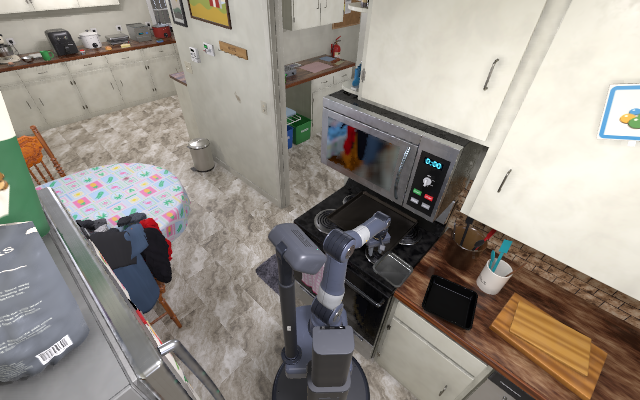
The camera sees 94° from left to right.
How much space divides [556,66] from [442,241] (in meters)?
1.105

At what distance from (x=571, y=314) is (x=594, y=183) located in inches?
32.62

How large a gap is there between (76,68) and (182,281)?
403.3cm

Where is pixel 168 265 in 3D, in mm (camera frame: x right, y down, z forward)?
(-890, 385, 1761)

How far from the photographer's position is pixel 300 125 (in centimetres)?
425.3

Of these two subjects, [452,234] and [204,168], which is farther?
[204,168]

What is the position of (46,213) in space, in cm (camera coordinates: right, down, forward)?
(-76.4, 3.8, 83.7)

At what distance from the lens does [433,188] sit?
54.41 inches

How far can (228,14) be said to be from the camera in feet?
7.950

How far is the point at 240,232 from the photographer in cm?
306.2

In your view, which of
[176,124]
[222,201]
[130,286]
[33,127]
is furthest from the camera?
[176,124]

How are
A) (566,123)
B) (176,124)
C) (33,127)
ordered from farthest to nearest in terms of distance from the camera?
(176,124), (33,127), (566,123)

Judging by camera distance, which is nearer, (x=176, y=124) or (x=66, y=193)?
(x=66, y=193)

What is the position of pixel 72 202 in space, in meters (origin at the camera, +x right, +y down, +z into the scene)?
(-1.824, 0.018, 2.209)

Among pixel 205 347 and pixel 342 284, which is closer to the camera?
pixel 342 284

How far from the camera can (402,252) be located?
5.772 feet

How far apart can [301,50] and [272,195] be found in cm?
244.6

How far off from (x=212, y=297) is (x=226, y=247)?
1.774 ft

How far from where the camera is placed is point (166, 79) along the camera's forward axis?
5431 millimetres

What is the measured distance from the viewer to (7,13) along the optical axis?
13.464 ft

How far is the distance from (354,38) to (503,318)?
5.074 m

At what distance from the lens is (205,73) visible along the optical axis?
10.311 feet

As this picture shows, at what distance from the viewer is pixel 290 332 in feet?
3.657
